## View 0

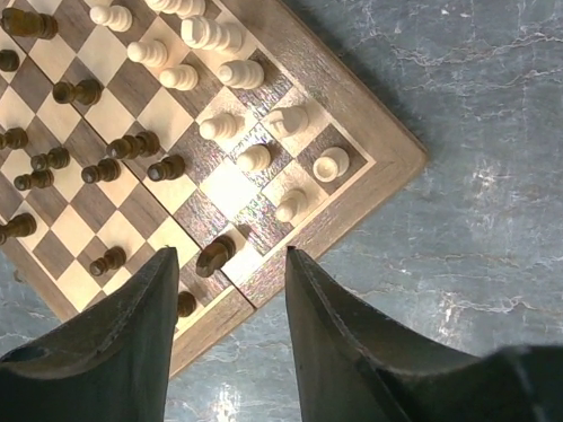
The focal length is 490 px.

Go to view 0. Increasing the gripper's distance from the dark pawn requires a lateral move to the right.
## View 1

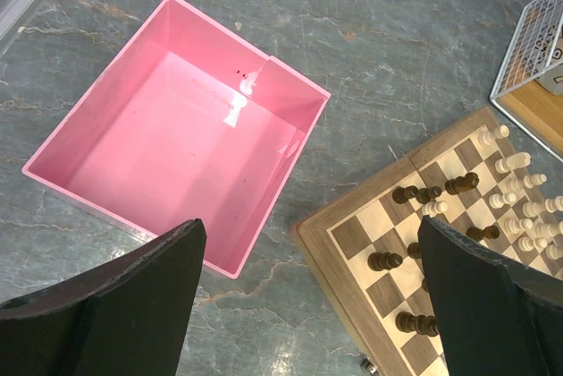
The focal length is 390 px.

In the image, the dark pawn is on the right.
